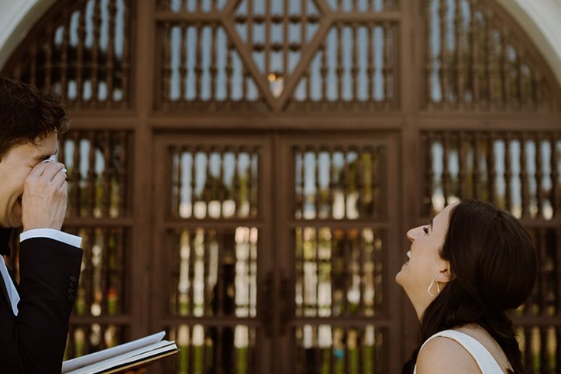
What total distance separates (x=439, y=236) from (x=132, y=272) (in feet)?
12.1

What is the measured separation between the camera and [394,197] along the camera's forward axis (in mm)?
5924

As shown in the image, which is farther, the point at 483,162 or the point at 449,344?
the point at 483,162

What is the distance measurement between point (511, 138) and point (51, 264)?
4.35 m

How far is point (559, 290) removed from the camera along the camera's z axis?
5911mm

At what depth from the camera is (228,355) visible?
19.4 feet

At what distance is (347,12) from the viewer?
594 centimetres

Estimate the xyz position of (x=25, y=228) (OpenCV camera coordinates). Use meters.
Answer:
(-0.53, 0.09, 2.11)

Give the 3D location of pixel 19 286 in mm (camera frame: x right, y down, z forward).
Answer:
(-540, 206, 2126)

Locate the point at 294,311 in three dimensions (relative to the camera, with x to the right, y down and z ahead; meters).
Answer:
(0.08, 0.71, 5.90)

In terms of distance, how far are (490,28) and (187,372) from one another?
268cm

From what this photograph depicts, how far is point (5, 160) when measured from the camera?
2.16 metres

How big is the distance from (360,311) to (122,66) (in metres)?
1.99

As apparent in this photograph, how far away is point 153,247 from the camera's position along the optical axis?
19.4 ft

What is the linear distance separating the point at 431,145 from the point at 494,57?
65 cm

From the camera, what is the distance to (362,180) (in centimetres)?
596

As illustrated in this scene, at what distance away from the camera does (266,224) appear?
591 centimetres

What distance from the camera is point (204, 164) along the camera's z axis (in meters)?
5.96

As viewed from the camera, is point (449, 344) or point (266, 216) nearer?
point (449, 344)

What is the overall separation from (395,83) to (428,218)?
0.81 m
